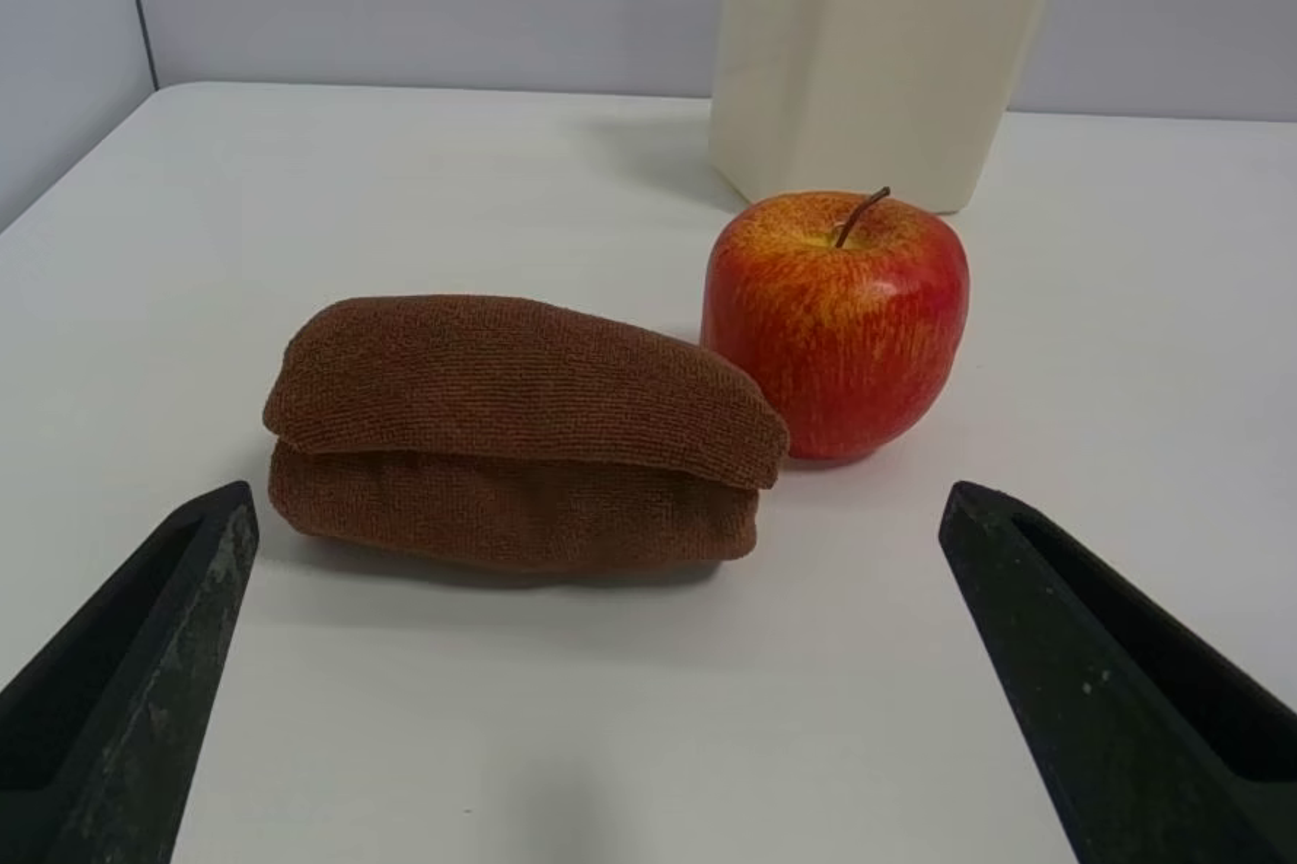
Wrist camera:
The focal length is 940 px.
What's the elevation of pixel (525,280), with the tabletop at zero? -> 0.0 cm.
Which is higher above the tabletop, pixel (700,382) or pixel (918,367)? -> Pixel (700,382).
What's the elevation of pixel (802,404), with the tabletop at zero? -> 3.0 cm.
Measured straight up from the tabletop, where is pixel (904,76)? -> 6.8 cm.
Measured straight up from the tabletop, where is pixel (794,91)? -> 6.0 cm.
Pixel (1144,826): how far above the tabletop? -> 10.7 cm.
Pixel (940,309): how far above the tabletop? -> 5.8 cm.
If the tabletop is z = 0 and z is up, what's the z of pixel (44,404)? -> 0.0 cm.
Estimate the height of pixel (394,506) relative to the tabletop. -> 3.2 cm.
